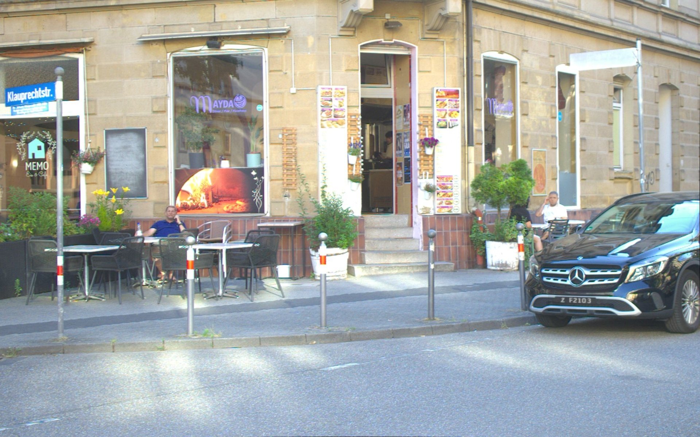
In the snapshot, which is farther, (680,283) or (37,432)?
(680,283)

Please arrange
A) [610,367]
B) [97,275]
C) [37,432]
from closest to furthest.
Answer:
[37,432], [610,367], [97,275]

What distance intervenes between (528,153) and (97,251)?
8116 millimetres

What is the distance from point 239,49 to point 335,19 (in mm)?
1714

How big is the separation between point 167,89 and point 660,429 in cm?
1450

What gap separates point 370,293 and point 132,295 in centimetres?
343

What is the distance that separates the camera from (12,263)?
695 inches

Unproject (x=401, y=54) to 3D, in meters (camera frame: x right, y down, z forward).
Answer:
(0.91, -2.66, 21.00)

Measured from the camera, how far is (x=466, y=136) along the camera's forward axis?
21.0m

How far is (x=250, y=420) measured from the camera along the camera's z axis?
866cm

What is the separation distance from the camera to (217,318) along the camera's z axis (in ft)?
49.8

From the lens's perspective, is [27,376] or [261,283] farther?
[261,283]

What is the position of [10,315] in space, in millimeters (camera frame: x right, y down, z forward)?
(-4293, 1277, 15881)

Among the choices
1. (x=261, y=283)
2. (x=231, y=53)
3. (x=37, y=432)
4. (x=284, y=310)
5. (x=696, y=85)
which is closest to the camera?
(x=37, y=432)

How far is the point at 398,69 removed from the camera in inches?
859

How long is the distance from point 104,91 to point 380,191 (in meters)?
6.18

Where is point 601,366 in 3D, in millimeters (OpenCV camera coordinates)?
(2229, 1335, 10972)

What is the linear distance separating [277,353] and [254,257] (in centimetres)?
438

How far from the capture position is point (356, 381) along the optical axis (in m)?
10.5

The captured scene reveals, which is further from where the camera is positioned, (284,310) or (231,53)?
(231,53)

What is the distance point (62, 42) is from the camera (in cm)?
2168

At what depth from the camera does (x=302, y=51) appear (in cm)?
2038

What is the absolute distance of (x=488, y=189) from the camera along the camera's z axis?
20716mm
